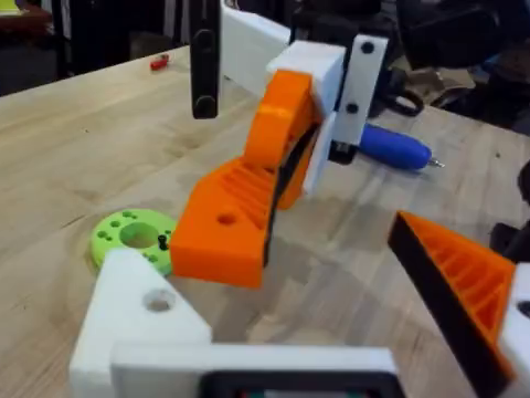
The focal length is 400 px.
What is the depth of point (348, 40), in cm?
24.0
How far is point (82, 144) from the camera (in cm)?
55.1
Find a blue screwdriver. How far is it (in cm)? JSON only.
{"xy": [393, 145], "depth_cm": 58.8}
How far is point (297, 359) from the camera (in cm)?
8.5
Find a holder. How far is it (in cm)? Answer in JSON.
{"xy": [110, 237], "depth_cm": 38.2}
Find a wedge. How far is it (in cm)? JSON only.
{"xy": [228, 221], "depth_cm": 17.2}
